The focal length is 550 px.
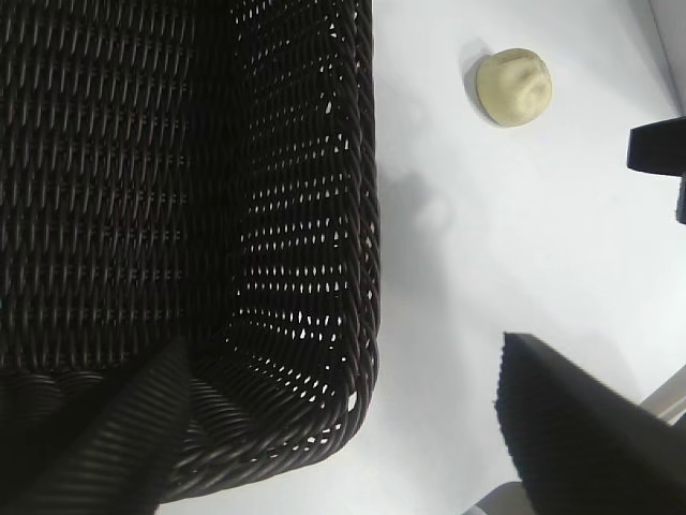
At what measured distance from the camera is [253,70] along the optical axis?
0.35 m

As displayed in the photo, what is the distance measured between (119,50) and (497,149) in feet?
1.12

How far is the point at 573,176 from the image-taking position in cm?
58.5

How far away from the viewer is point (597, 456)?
0.08m

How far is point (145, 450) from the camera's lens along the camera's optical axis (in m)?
0.10

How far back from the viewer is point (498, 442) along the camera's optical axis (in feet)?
1.53

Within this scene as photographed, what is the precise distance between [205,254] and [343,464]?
17.5 centimetres

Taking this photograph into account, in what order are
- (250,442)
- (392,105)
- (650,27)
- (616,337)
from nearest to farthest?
(250,442), (392,105), (616,337), (650,27)

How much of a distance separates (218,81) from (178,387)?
0.28 metres

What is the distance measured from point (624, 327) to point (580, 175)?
169 mm

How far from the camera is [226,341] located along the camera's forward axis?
33.0 centimetres

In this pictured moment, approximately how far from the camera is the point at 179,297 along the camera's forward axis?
32.0 cm

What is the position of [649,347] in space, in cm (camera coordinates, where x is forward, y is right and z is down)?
(61.3, 32.9, 11.4)

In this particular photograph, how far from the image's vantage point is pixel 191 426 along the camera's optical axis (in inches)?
9.19

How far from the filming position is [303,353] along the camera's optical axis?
28.0cm

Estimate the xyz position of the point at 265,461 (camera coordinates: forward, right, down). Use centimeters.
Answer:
(22.2, -3.4, 8.7)

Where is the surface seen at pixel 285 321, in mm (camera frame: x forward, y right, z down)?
(300, -35, 42)

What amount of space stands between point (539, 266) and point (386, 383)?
211mm

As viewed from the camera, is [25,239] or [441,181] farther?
[441,181]

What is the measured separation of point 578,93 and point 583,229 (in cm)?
15.4

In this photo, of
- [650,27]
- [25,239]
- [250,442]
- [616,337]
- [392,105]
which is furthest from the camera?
[650,27]

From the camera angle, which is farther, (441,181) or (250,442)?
(441,181)

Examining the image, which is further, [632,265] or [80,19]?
[632,265]
